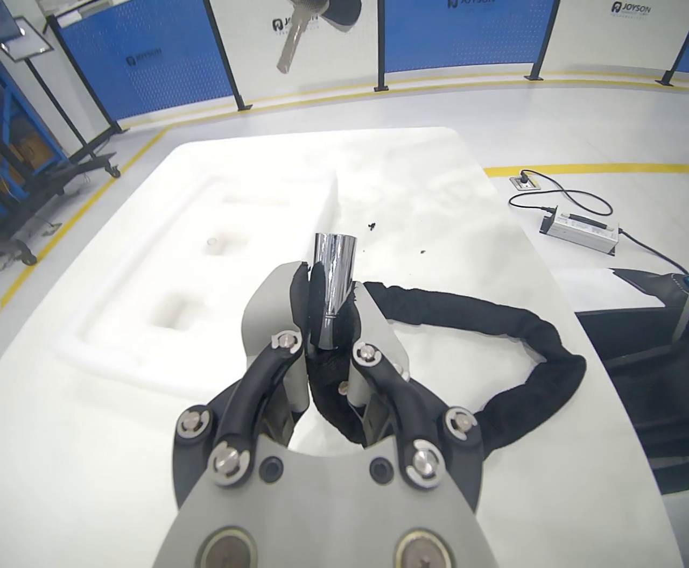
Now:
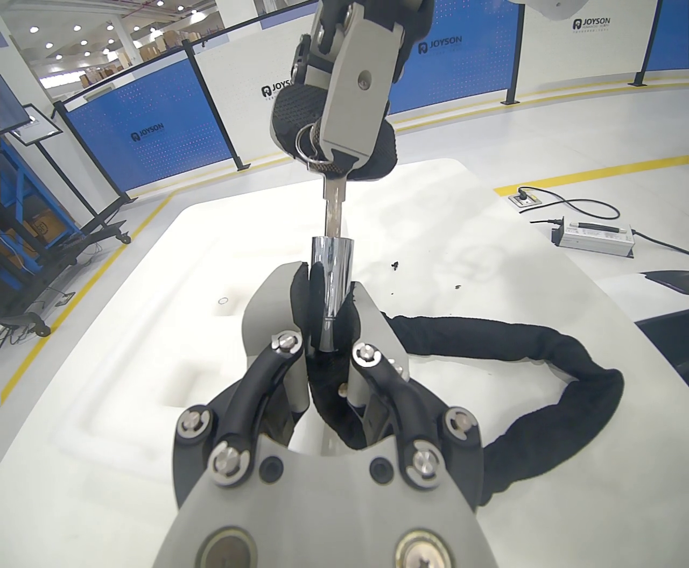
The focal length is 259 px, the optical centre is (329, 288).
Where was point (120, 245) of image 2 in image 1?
[109, 178]
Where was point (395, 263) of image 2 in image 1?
[372, 224]
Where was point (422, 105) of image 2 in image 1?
[443, 64]
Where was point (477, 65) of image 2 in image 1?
[506, 31]
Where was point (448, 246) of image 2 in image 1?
[424, 214]
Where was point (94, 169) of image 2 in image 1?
[85, 92]
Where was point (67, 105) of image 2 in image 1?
[60, 20]
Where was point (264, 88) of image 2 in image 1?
[275, 21]
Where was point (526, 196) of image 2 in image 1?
[527, 179]
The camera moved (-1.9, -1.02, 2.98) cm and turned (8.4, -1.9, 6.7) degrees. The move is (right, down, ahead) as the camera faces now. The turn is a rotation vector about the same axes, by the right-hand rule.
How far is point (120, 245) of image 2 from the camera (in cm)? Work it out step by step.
Match in image 1: (109, 178)
Lens distortion: too large to triangulate
Depth by eye: about 210.8 cm
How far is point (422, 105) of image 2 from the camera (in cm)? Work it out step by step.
Match in image 1: (443, 64)
Lens distortion: too large to triangulate
Depth by eye: about 239.4 cm
